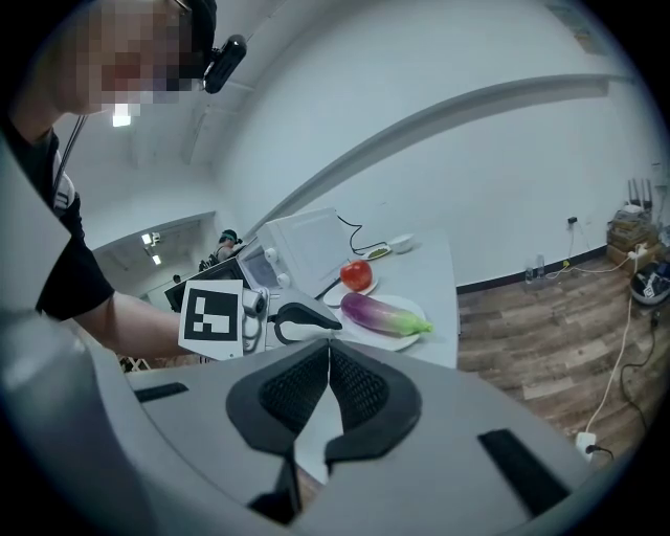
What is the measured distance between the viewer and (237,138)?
5.566 feet

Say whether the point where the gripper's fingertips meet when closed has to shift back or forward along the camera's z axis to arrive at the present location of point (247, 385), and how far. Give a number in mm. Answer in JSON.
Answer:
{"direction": "back", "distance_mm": 56}

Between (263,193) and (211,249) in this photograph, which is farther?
(211,249)

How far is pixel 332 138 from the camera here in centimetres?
114.6

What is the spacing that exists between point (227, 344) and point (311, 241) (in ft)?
1.23

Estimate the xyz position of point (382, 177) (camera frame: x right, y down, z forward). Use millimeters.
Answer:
(417, -708, 1189)

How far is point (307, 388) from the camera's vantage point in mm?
79

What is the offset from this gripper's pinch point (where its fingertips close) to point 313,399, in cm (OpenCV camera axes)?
(-0.5, 3.4, -2.4)

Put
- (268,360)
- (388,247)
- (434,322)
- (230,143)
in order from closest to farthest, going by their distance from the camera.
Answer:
(268,360) → (434,322) → (388,247) → (230,143)

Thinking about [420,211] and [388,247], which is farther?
[420,211]

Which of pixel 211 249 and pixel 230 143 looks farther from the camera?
pixel 211 249

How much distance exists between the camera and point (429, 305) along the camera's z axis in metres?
0.23

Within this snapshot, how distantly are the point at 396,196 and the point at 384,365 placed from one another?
1.37 m

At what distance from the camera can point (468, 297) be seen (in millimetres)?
1109

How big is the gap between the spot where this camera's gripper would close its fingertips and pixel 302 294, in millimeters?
122

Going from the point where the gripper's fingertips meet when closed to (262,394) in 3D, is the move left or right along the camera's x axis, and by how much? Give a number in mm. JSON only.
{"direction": "left", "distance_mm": 21}

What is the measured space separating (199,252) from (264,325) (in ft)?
15.91

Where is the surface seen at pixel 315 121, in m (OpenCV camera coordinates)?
(-0.149, -1.263, 1.141)

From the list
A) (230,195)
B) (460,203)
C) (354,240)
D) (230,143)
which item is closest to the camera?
(460,203)

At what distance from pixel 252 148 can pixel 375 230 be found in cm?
182.9

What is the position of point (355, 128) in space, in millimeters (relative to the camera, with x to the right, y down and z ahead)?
(182, -1061, 1022)

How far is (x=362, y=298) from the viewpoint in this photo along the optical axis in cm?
24.5

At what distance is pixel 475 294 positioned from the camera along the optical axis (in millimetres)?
1084

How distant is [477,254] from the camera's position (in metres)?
1.01

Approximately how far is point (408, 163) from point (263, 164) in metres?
1.60

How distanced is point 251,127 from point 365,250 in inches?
83.47

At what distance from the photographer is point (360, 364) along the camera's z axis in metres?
0.07
